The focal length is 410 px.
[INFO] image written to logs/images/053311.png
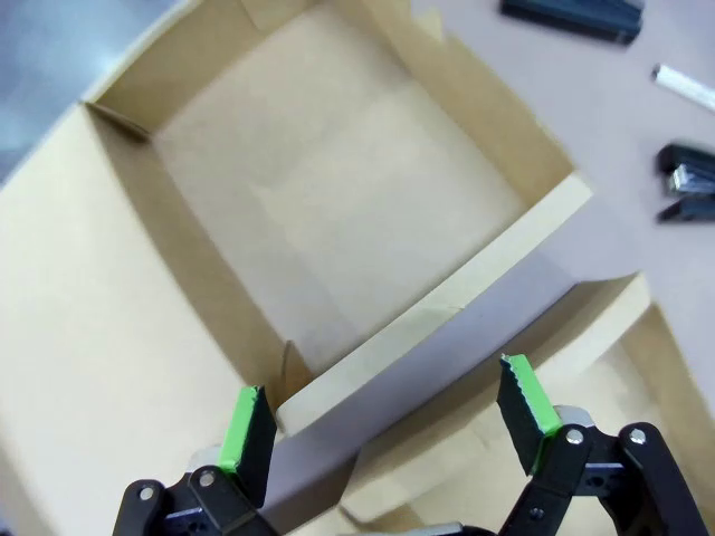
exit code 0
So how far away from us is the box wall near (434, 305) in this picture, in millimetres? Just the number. 171
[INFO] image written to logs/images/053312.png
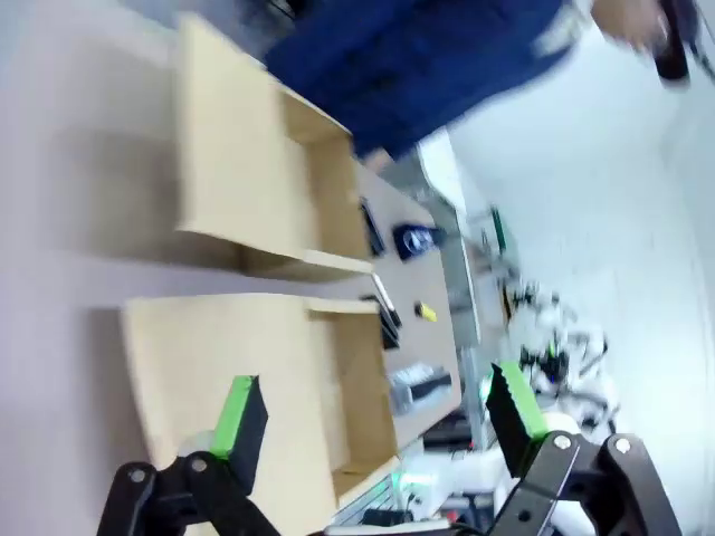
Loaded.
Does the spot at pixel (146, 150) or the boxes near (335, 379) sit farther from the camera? boxes near (335, 379)
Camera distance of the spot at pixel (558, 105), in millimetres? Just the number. 2516
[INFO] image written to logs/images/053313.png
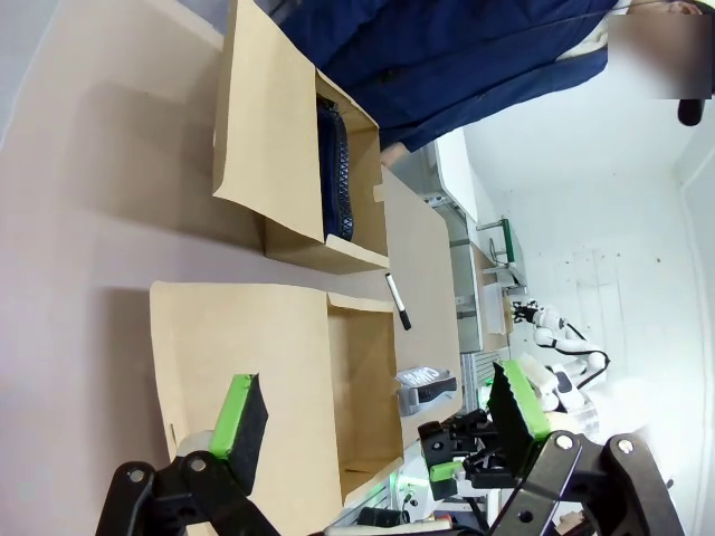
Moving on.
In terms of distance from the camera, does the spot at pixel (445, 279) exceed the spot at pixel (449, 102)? Yes.
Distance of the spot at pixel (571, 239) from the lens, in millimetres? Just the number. 3266
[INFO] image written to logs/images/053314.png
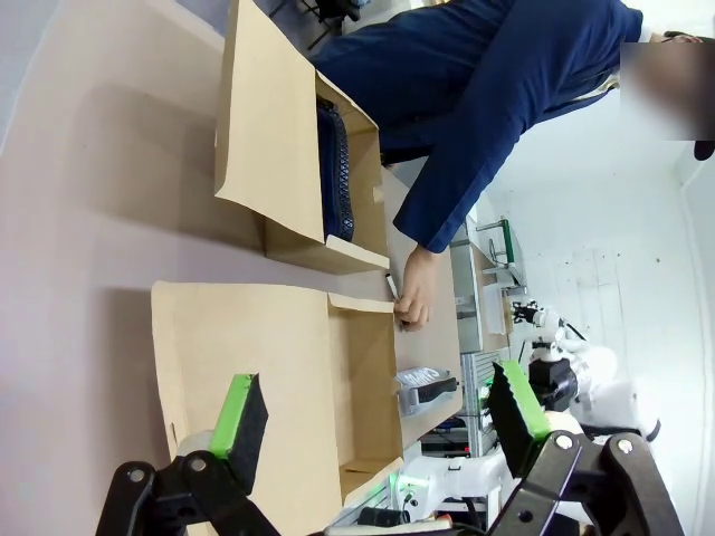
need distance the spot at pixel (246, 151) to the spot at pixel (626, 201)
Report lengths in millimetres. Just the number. 3742
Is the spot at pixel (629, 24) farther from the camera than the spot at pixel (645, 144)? No.
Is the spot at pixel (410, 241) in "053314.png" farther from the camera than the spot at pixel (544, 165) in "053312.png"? No.
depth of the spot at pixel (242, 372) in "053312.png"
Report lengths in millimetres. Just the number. 337
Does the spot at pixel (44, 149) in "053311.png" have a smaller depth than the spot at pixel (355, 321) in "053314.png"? Yes.
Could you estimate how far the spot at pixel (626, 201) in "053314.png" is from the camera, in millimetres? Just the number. 3037
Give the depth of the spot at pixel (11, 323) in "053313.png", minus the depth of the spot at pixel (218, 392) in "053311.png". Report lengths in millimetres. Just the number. 32
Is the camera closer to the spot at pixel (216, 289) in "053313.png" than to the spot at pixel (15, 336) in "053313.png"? No.
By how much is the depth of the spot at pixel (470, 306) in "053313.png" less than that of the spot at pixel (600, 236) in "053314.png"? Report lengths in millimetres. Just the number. 1147
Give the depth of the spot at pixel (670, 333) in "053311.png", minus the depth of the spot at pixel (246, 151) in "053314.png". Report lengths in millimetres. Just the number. -134
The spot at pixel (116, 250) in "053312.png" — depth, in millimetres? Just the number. 331
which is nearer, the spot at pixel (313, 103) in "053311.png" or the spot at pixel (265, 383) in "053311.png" spot at pixel (265, 383) in "053311.png"
